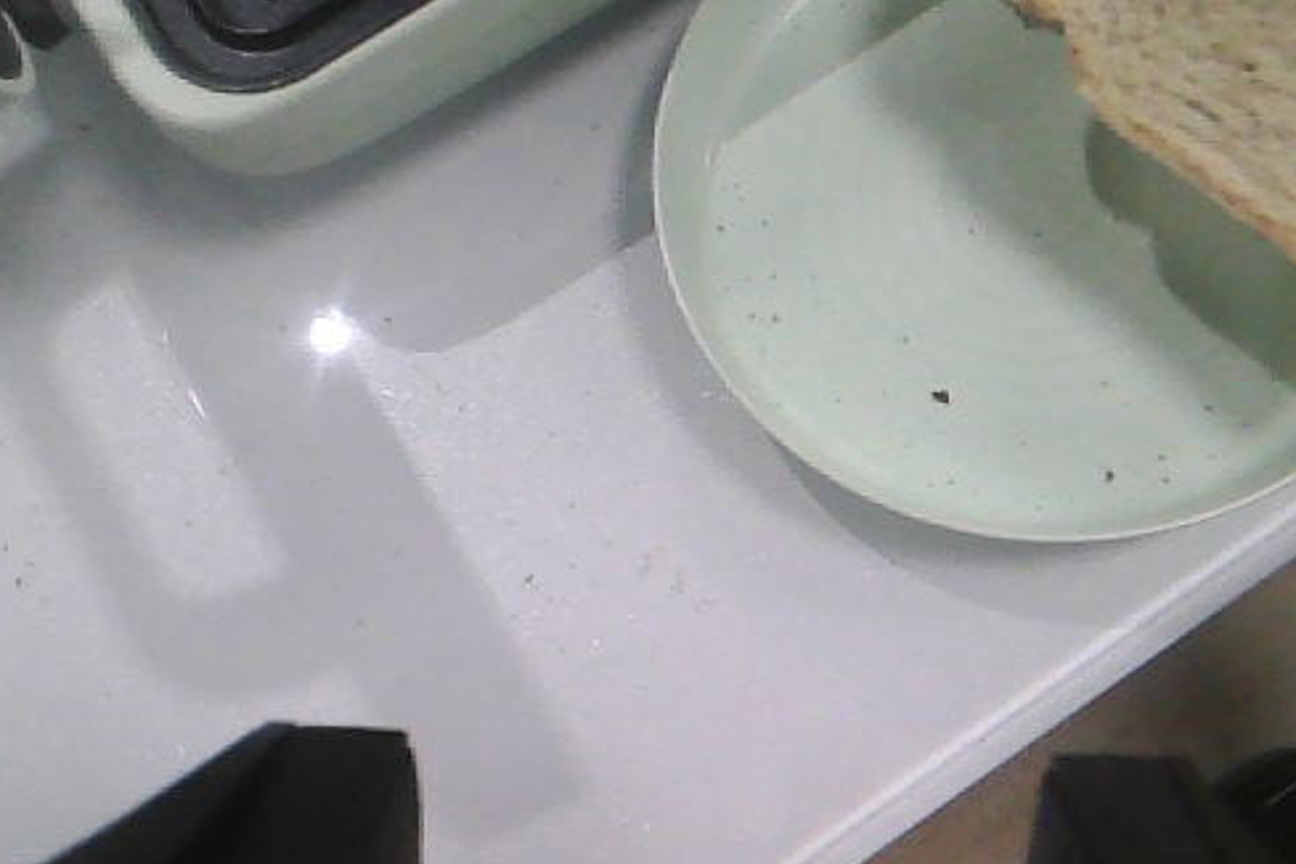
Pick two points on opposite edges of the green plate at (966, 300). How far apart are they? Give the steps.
Physical size ≈ 17.1 cm
Edges: (695, 22), (1207, 515)
Size in the image = √((1207 − 695)² + (515 − 22)²) = 711 px
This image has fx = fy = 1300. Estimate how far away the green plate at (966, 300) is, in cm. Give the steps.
Depth = focal length × physical size ÷ size in the image = 1300 × 17.1 ÷ 711 = 31.3 cm
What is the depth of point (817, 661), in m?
0.301
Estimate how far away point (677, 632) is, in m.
0.306
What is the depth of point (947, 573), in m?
0.303
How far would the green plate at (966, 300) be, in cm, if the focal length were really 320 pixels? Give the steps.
Depth = focal length × physical size ÷ size in the image = 320 × 17.1 ÷ 711 = 7.7 cm
